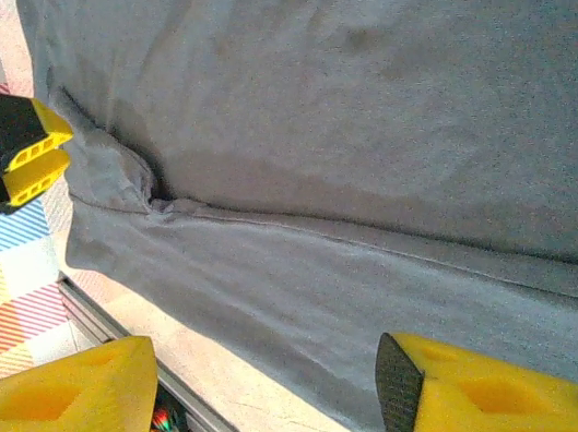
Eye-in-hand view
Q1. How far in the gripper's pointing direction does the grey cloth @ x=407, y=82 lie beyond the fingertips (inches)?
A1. 4.1in.

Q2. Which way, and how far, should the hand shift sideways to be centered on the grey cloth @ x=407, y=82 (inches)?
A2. Right 2.2in.

